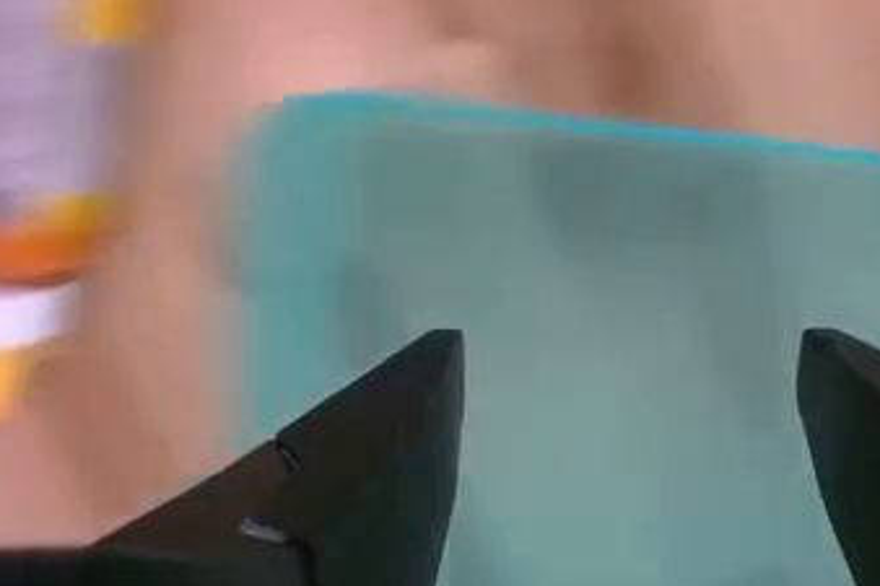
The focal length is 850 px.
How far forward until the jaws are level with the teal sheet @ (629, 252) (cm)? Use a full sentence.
The forward offset of the teal sheet @ (629, 252) from the gripper's fingertips along the approach axis is 12.0 centimeters.
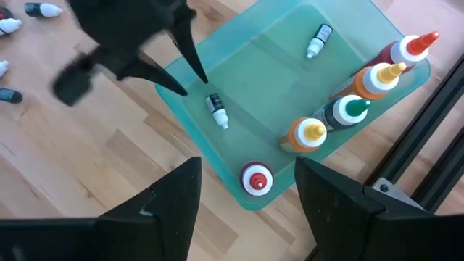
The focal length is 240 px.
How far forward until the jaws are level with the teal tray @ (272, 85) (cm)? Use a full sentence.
The forward offset of the teal tray @ (272, 85) from the gripper's fingertips along the approach axis is 23.0 centimeters.
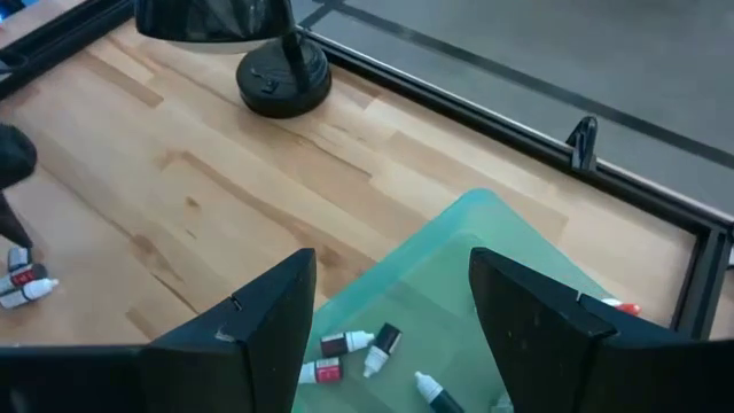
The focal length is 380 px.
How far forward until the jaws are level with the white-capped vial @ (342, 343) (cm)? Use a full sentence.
The forward offset of the white-capped vial @ (342, 343) from the gripper's fingertips along the approach axis is 17.8 centimeters.
